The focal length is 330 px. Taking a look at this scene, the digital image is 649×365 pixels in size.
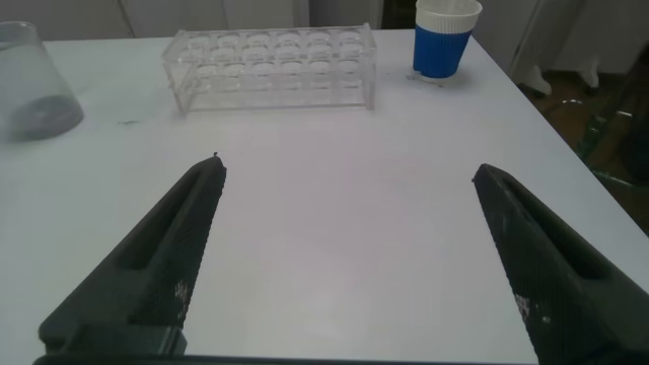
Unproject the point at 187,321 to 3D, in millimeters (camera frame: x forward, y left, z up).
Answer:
(232, 96, -96)

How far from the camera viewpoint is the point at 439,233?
27.7 cm

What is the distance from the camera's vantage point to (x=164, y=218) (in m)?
0.091

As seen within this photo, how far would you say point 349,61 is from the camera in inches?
14.56

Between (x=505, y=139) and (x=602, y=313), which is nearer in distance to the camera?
(x=602, y=313)

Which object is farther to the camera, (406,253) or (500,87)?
(500,87)

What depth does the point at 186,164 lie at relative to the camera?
1.127 feet

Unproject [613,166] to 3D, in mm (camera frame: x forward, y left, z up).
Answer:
(1296, -1157, 77)

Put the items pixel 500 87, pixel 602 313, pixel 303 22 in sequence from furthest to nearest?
pixel 303 22
pixel 500 87
pixel 602 313

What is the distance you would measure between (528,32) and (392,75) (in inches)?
52.78

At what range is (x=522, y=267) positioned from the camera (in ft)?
0.303

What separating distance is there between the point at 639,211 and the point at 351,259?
4.631 feet

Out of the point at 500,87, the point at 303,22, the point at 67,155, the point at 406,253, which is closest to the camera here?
the point at 406,253

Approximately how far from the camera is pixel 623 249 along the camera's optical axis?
26.4cm

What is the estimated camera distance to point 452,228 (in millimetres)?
280

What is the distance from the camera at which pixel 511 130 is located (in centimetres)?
37.2

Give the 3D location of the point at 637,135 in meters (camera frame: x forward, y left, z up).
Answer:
(1.269, -1.226, 0.198)

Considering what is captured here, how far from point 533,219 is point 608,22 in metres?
2.178

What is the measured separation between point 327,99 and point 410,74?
0.142m

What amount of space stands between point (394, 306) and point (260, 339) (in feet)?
0.316

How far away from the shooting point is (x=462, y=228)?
27.9cm

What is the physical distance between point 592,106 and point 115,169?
2031mm

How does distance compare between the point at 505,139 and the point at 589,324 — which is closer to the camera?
the point at 589,324
